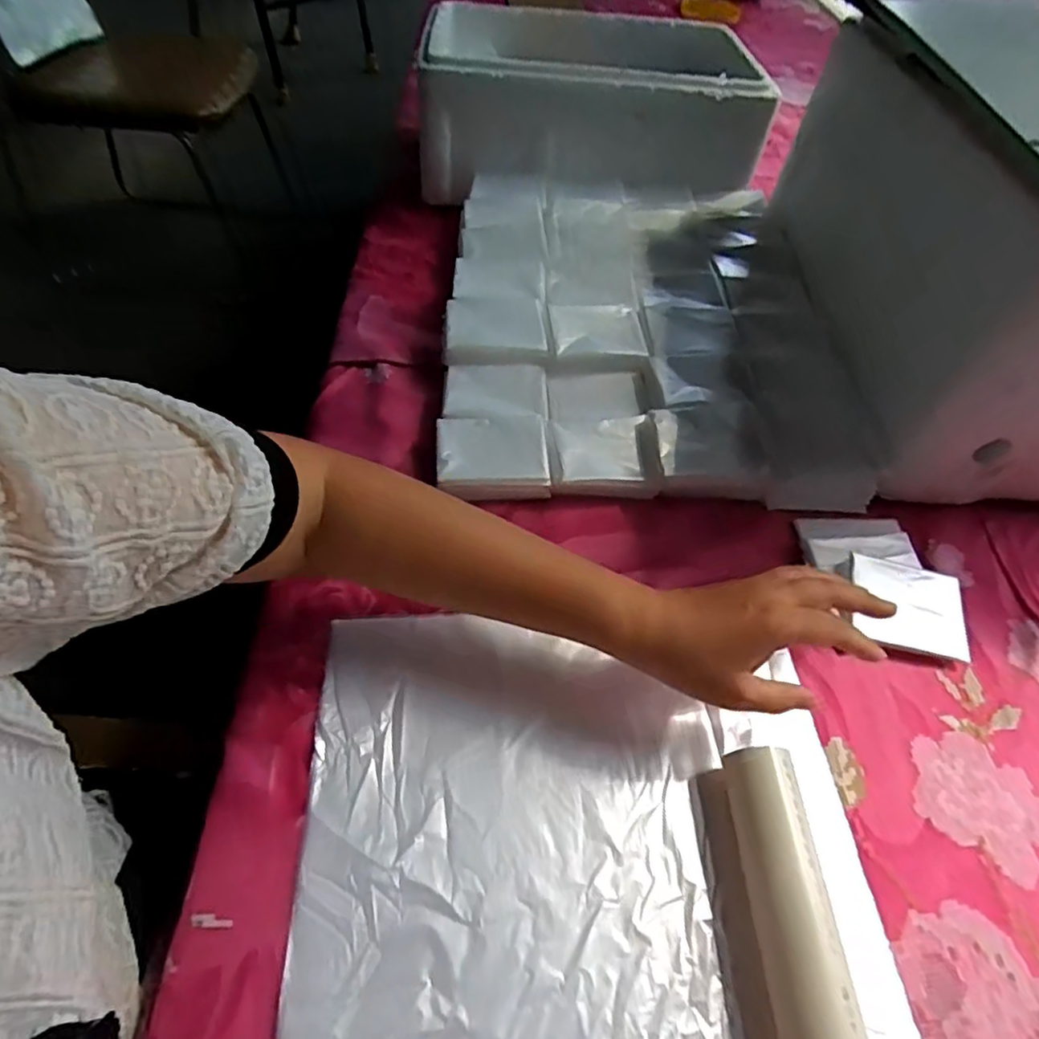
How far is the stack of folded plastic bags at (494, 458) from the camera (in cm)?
50.5
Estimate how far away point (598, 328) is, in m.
0.57
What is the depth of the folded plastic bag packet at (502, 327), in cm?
56.6
